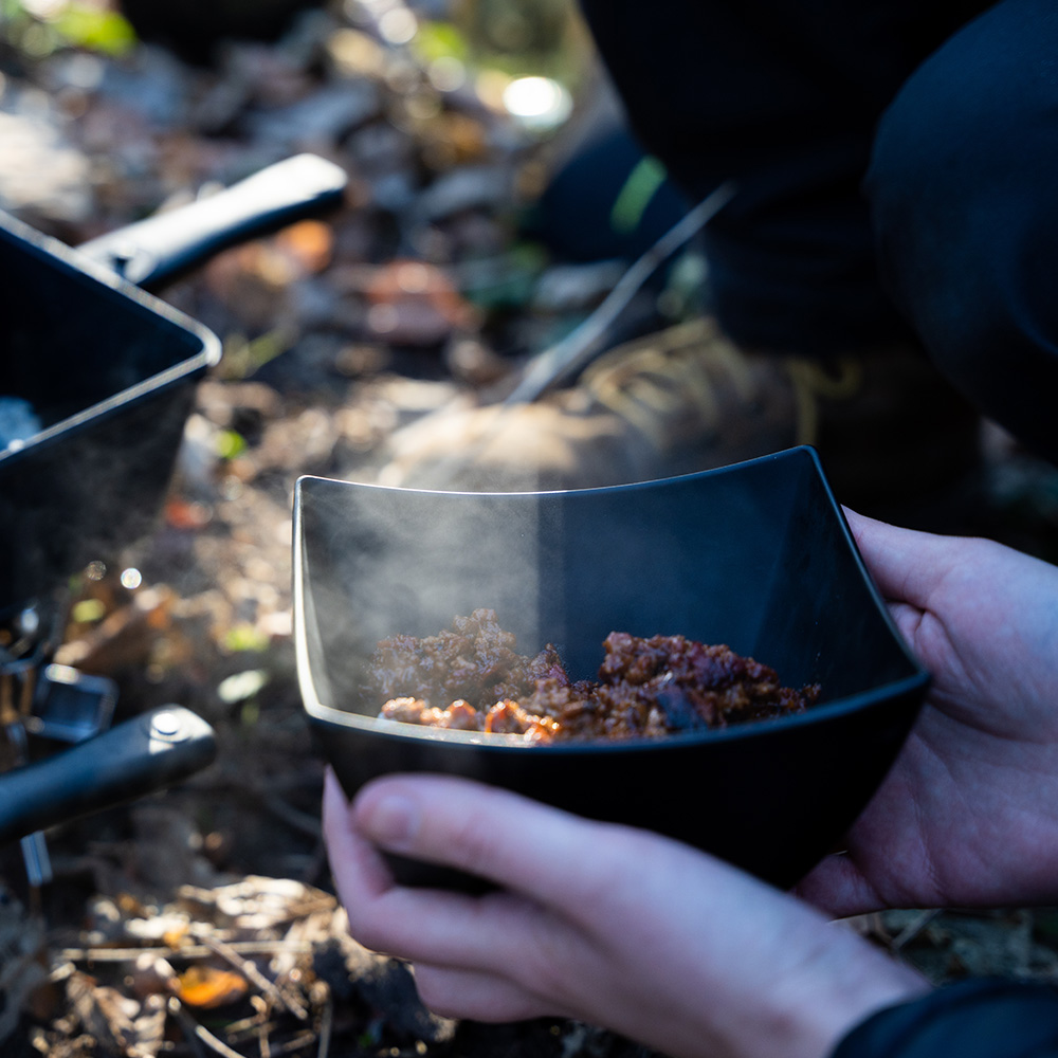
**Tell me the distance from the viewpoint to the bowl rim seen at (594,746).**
approx. 33.4 cm

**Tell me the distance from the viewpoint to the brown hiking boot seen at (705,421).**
approx. 65.8 cm

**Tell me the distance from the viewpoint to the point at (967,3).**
approx. 55.5 cm

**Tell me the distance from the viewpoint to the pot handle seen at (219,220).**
approx. 55.0 cm

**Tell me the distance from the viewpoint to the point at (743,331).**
approx. 67.2 cm

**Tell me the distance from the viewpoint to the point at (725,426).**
approx. 66.2 cm

